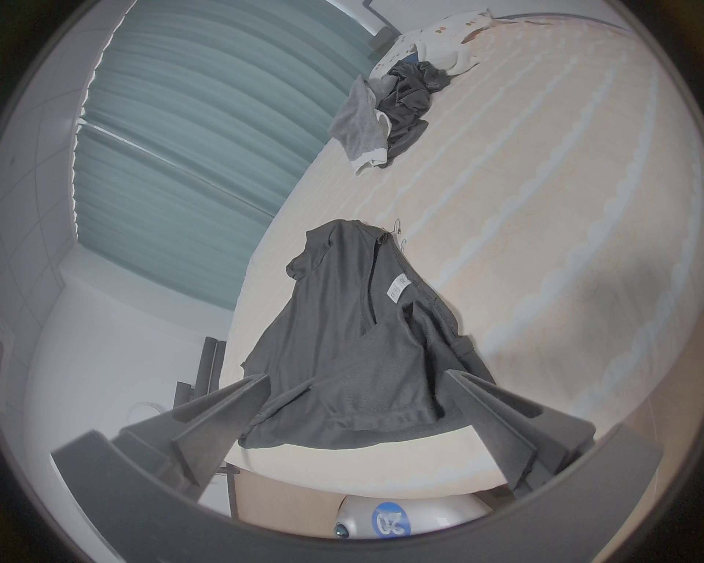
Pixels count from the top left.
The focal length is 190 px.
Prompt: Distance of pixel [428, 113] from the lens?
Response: about 29.9 centimeters

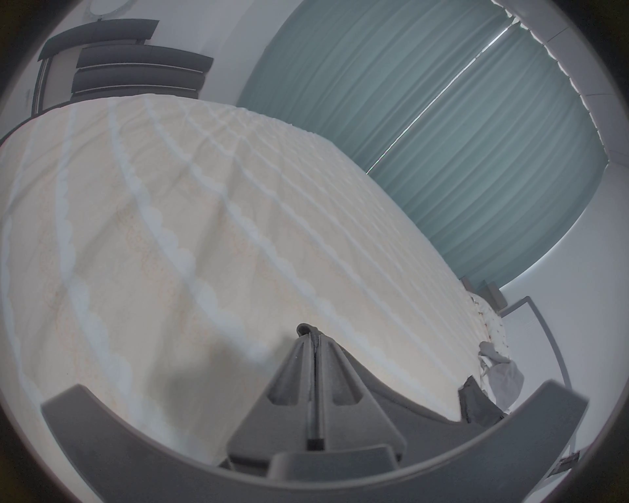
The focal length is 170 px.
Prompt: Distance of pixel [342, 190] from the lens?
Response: about 44.5 centimeters

